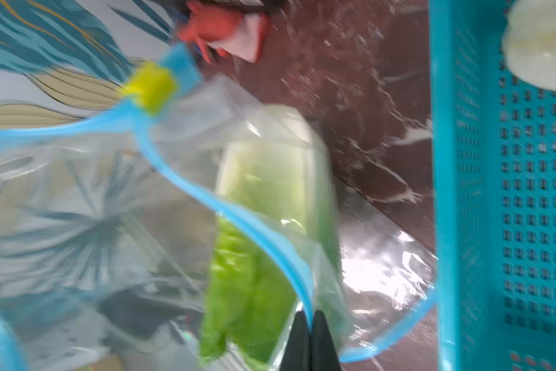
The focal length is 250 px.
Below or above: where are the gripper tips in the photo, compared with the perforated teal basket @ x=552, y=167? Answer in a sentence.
The gripper tips appear below the perforated teal basket @ x=552, y=167 in the photo.
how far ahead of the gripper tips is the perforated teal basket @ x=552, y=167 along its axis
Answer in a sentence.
For the fingertips to be even with the perforated teal basket @ x=552, y=167, the arm must advance 14.4 centimeters.
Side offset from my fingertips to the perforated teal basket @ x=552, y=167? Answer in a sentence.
The left/right gap between the gripper fingers and the perforated teal basket @ x=552, y=167 measures 21.8 centimeters right.
